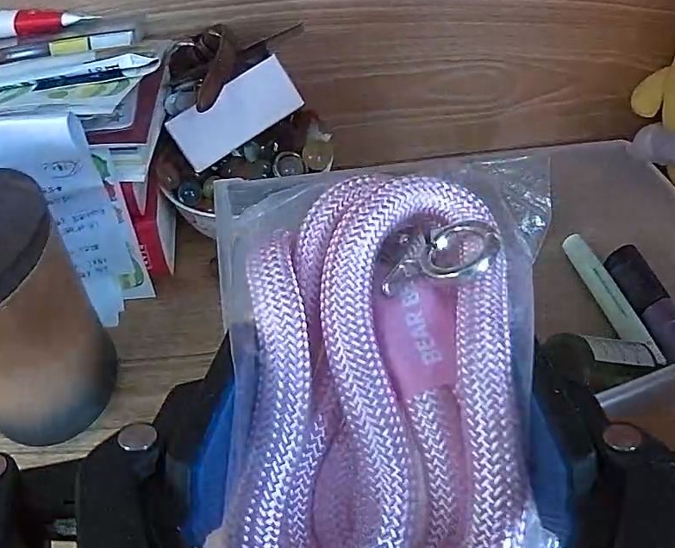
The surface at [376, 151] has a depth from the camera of 394 mm.
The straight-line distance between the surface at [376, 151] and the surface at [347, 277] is 292 mm.
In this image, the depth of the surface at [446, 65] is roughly 356 mm.
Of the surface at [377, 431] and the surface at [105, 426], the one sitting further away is the surface at [105, 426].
